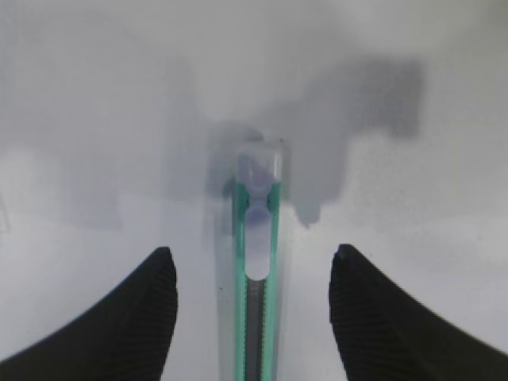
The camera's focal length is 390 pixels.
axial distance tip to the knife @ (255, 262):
0.011 m.
